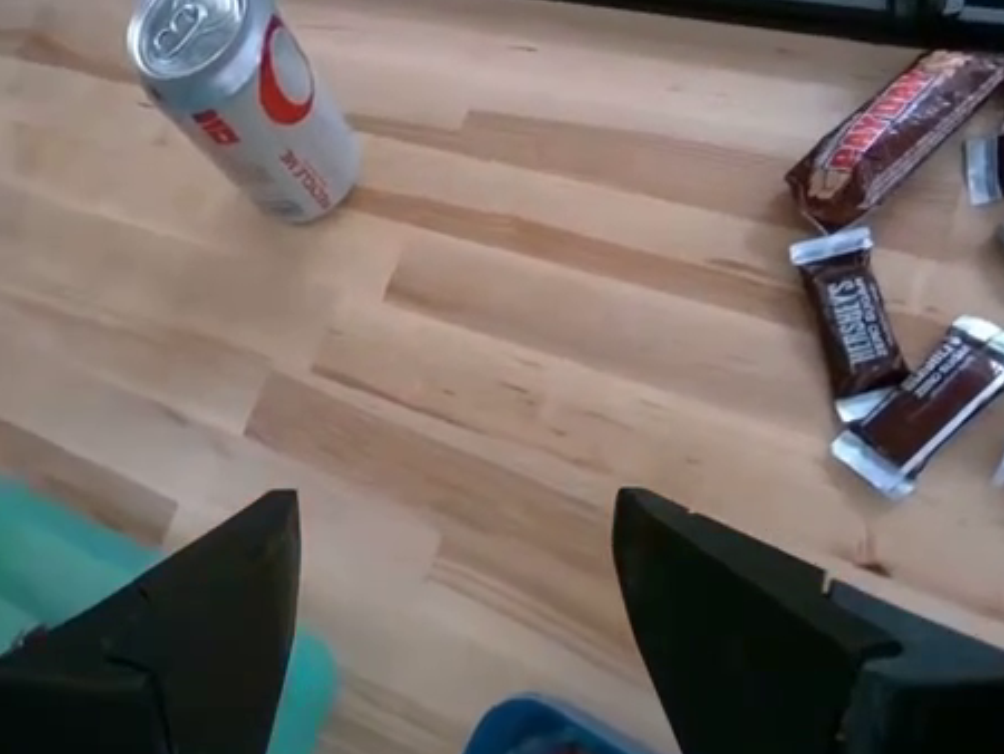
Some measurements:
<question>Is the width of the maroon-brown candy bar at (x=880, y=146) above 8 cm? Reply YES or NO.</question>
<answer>NO.</answer>
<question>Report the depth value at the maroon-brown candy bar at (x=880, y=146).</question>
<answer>Approx. 0.295 m.</answer>
